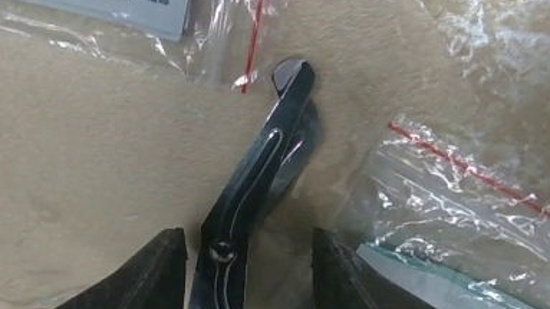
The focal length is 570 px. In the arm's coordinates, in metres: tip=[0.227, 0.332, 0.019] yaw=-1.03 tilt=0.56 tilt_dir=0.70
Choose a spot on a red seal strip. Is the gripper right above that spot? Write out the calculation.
Red seal strip: at (521, 199)
Going straight down, the gripper lands at: (248, 235)
Gap right in the picture ~ 0.071 m
Gap up in the picture ~ 0.011 m
Picture right, in the arm's axes = (cos(yaw), sin(yaw)) = (cos(-1.03), sin(-1.03)) = (0.515, -0.857)
Picture up, in the arm's axes = (-sin(yaw), cos(yaw)) = (0.857, 0.515)
Move = gap right * picture right + gap up * picture up = 0.071 * (0.515, -0.857) + 0.011 * (0.857, 0.515) = (0.046, -0.055) m
Target = tip + move = (0.227, 0.332) + (0.046, -0.055) = (0.273, 0.277) m
Length of the move = sqrt(0.046**2 + (-0.055)**2) = 0.072 m
Lined up (within 0.02 m)? 0.072 >= 0.02, so no
